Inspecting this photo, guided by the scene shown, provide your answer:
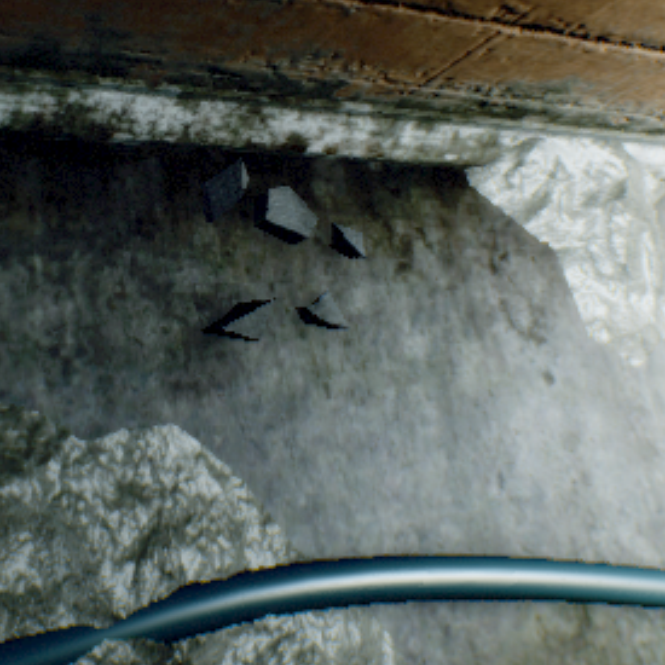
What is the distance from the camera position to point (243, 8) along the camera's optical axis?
59.2 inches

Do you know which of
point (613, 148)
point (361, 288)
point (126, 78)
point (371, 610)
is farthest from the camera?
point (613, 148)

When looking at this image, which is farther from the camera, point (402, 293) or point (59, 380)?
point (402, 293)

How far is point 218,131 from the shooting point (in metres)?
1.95

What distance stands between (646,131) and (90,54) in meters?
1.90

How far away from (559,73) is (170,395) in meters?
1.31

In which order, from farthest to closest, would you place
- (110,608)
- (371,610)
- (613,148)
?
(613,148) → (371,610) → (110,608)

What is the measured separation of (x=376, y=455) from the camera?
2.10m

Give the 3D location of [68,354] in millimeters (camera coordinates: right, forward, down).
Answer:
(-591, 1705, 49)

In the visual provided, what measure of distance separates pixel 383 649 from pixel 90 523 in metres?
0.74

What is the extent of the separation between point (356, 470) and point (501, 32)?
1109 millimetres

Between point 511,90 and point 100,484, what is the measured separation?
1.48 metres

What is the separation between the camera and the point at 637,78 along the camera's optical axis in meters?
2.23

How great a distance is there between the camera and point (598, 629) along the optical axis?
237 cm

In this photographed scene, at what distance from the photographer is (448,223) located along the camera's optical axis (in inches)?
94.6

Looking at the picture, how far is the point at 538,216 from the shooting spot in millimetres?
2567

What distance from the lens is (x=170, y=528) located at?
1.72m

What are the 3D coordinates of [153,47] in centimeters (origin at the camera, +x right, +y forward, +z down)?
(-39, 159, -63)

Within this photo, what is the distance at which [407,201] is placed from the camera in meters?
2.34

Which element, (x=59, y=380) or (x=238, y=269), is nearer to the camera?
(x=59, y=380)

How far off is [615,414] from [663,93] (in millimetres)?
950

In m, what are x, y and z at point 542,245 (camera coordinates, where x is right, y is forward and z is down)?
(0.64, 2.60, -0.30)
